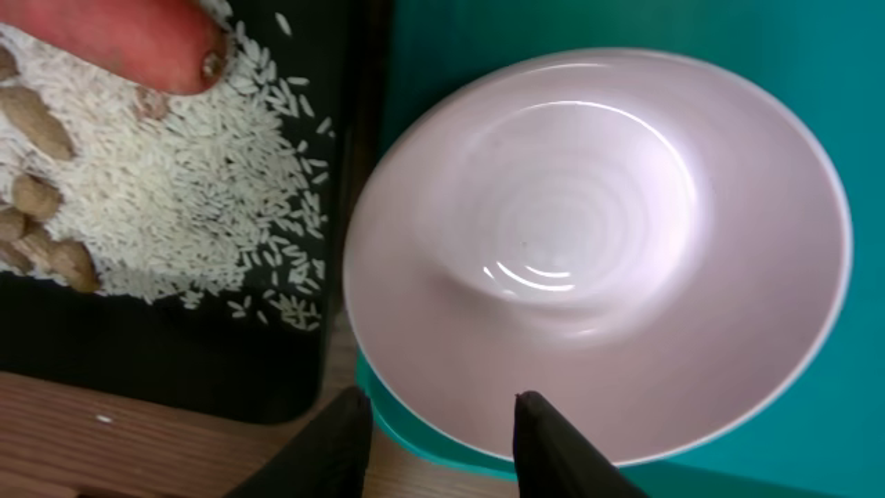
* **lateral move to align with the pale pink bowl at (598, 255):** right 0.05 m
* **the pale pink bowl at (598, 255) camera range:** 0.16 m
